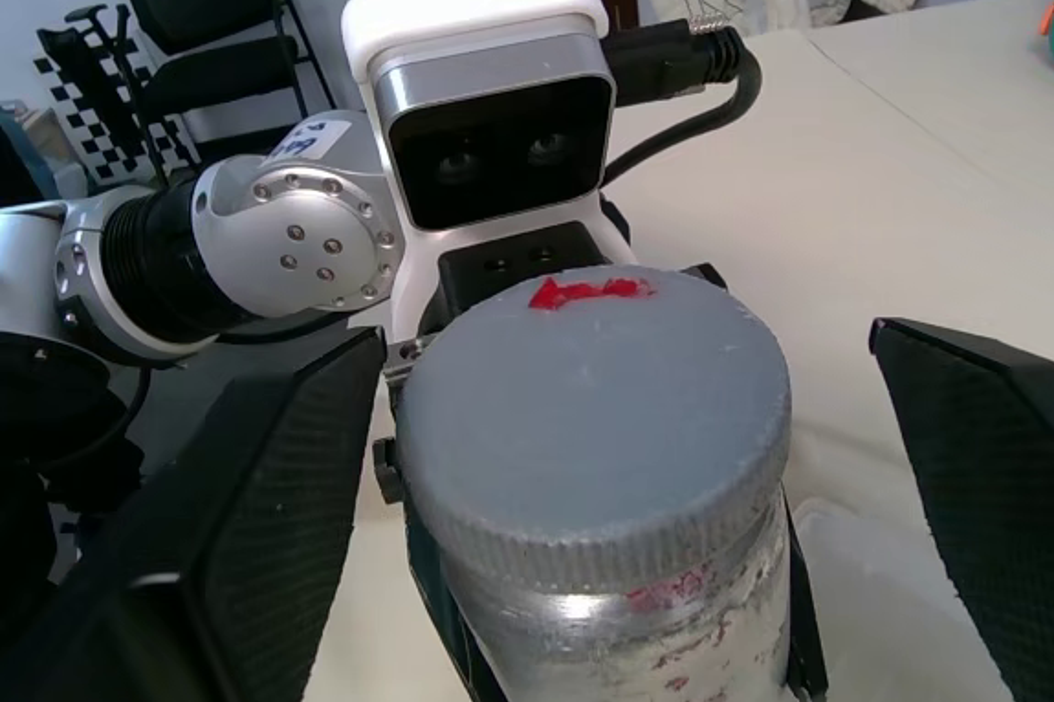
1. For the grey ribbed lid, is its width over 2.1 centimetres?
yes
2. What depth would a depth sensor at the camera report for the grey ribbed lid? Measure in cm.
8.2 centimetres
